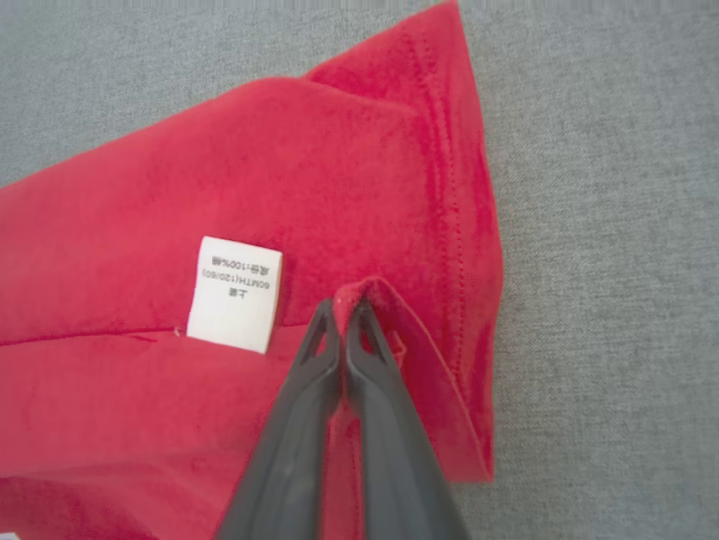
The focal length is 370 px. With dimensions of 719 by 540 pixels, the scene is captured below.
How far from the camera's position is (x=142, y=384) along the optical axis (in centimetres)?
11.0

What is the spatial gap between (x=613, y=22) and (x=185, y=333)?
0.183 meters

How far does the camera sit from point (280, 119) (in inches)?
4.81

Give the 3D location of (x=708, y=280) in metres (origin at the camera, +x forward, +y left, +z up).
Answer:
(0.108, -0.106, -0.003)

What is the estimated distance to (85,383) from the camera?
0.112m

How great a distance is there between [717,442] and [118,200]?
0.692ft

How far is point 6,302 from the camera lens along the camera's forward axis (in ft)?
0.427

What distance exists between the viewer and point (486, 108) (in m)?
0.134

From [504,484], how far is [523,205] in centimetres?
9.2

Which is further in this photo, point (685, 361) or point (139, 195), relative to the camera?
point (139, 195)

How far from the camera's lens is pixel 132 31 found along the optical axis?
7.52 inches

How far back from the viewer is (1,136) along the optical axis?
19.8cm

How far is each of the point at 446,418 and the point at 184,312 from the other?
3.59 inches

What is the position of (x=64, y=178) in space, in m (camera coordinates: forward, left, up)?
(0.139, 0.114, 0.036)

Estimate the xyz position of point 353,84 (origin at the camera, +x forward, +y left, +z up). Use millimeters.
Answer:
(125, 2, 61)

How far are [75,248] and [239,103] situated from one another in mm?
81

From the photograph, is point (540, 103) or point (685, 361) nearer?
point (685, 361)

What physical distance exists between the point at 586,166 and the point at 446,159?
4.8 cm

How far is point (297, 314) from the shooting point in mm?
119

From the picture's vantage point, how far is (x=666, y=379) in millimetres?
106
